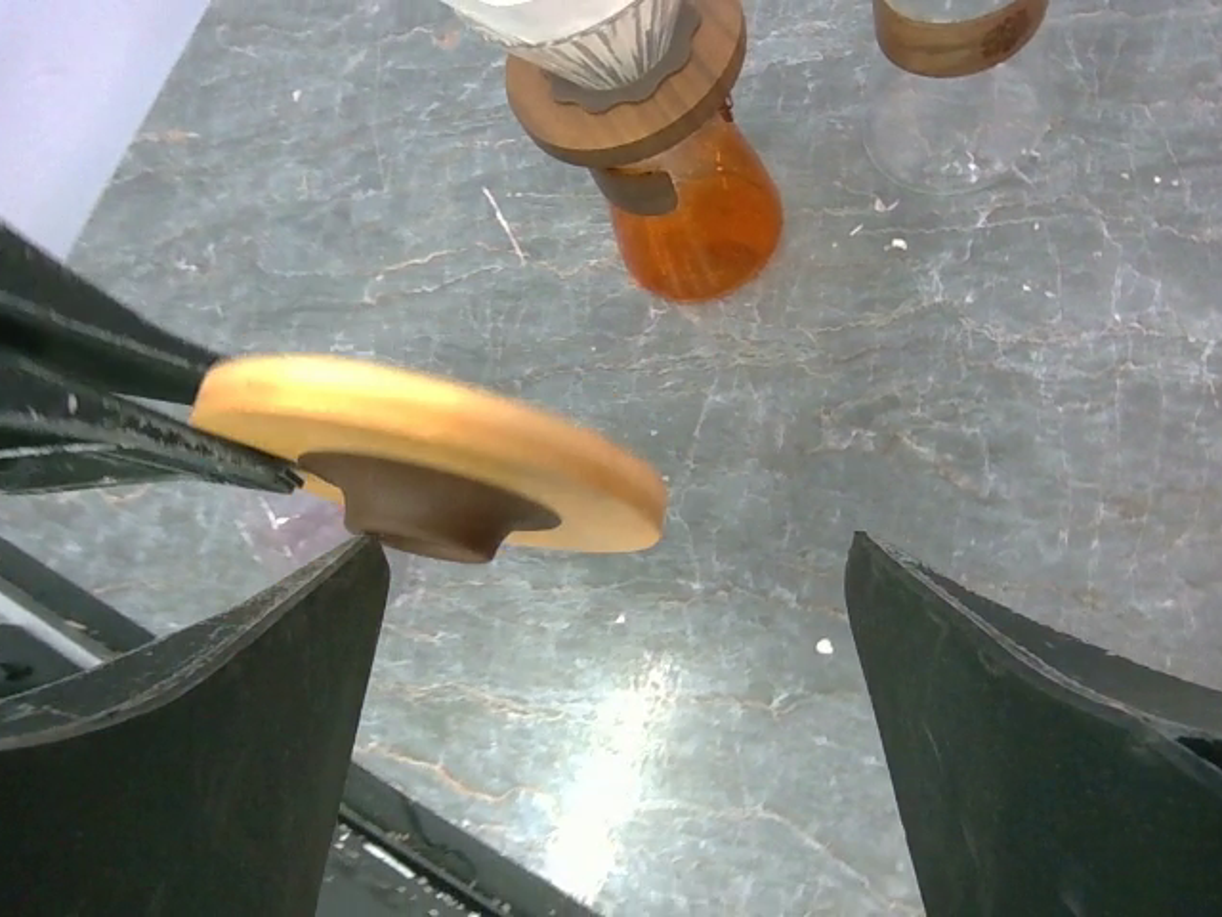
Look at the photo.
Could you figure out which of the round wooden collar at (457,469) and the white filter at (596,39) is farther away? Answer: That's the white filter.
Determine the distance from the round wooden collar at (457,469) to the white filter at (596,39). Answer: I get 17.5 centimetres.
